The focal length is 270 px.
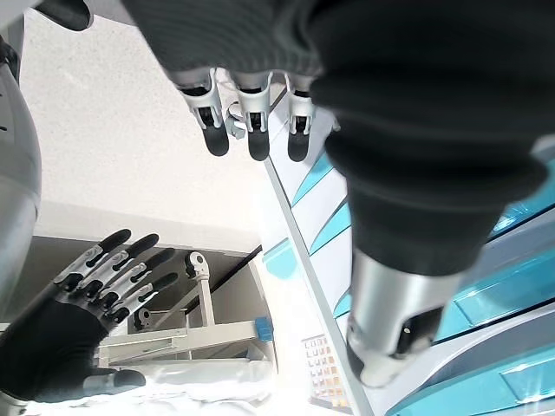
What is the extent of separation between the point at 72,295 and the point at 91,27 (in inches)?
25.79

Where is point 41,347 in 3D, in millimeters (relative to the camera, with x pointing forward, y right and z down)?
(178, -152, 78)

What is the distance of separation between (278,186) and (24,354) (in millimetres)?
493

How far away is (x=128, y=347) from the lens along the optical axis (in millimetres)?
968

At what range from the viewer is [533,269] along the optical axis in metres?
0.260

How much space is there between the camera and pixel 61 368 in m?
0.176

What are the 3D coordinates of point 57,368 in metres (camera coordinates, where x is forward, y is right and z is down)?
(0.176, -0.140, 0.091)

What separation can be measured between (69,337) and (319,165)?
442 millimetres

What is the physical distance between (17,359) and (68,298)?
4.4 centimetres

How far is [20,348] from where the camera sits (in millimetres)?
176

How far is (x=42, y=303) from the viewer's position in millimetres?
192

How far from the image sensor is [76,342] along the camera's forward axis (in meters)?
0.187

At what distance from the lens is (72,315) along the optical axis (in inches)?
7.59

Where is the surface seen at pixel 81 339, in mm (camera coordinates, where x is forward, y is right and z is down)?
(189, -134, 78)

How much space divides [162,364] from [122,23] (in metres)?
1.034

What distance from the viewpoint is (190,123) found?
81.6 cm

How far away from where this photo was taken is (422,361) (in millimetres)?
326
